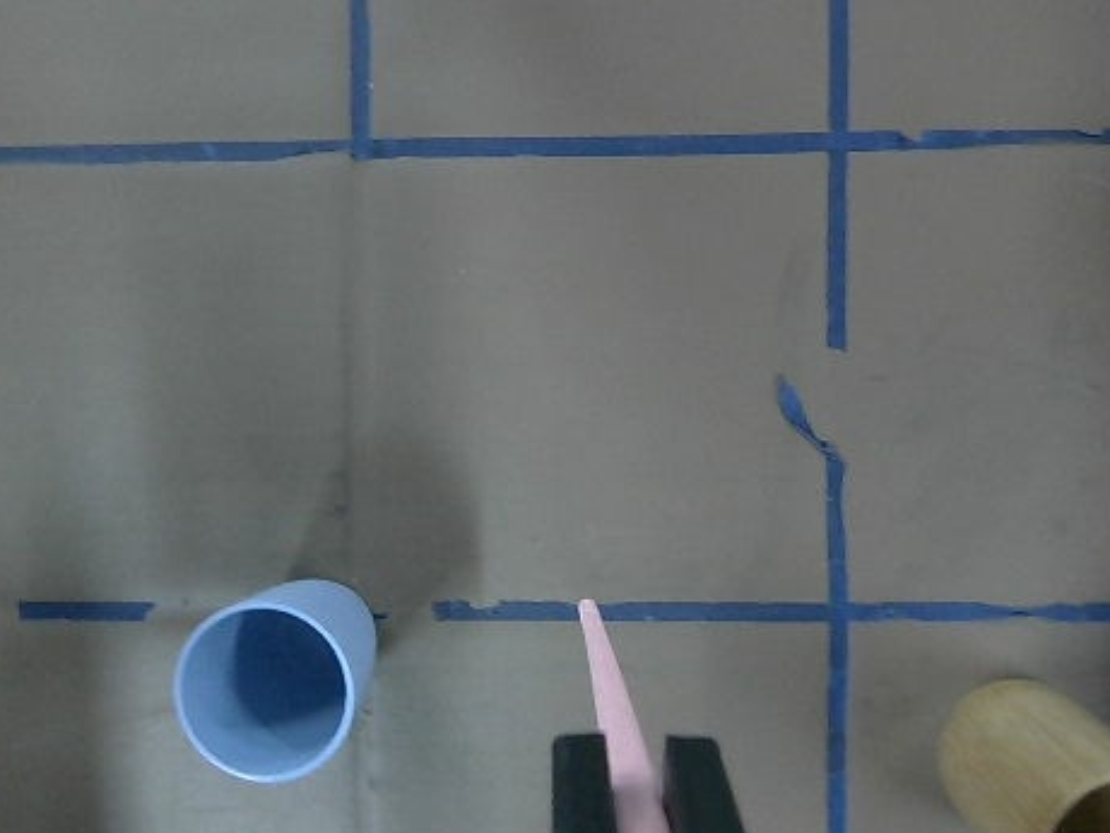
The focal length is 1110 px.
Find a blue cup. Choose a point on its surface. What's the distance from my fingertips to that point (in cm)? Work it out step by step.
Where the fingertips would meet: at (635, 815), depth ≈ 16.0 cm
Blue cup: at (270, 682), depth ≈ 56.3 cm
Ahead = object depth − fingertip depth = 56.3 − 16.0 = 40.3 cm
Right of the fingertips ≈ -15.7 cm
Down from the fingertips ≈ 8.4 cm
Straight-line distance = √(ahead² + right² + down²) = √(40.3² + (-15.7)² + 8.4²) = 44.1 cm
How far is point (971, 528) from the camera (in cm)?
56.9
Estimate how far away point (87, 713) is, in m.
0.598
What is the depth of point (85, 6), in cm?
57.6
